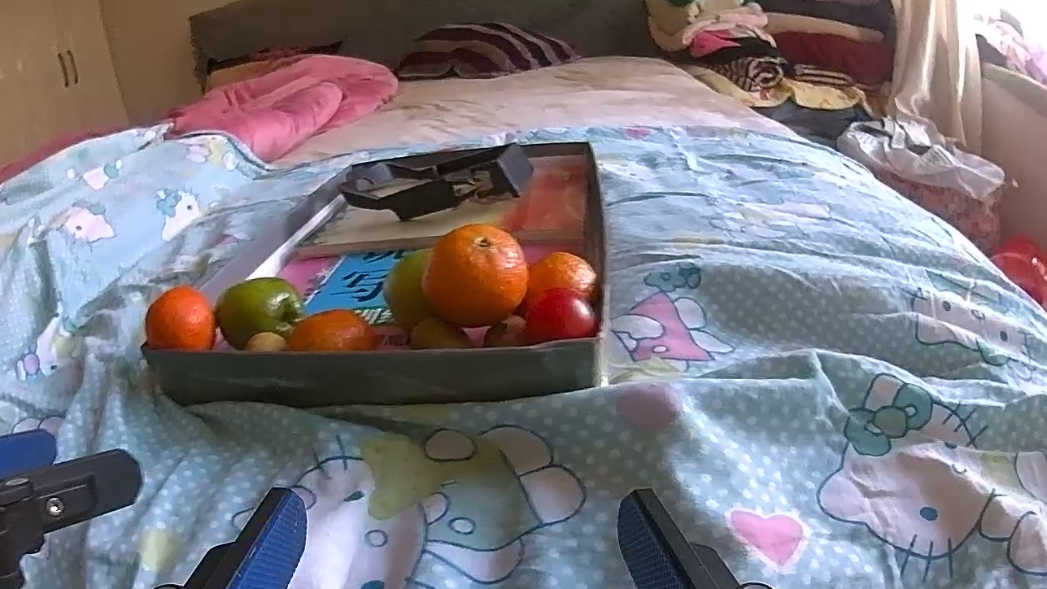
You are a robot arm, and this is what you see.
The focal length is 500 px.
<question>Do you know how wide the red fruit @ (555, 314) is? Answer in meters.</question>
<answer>0.025 metres.</answer>
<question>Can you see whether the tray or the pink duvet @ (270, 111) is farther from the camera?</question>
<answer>The pink duvet.</answer>
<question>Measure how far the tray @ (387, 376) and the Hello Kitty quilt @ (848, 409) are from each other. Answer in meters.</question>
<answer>0.183 metres.</answer>
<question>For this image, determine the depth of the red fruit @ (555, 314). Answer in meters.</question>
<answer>0.178 metres.</answer>
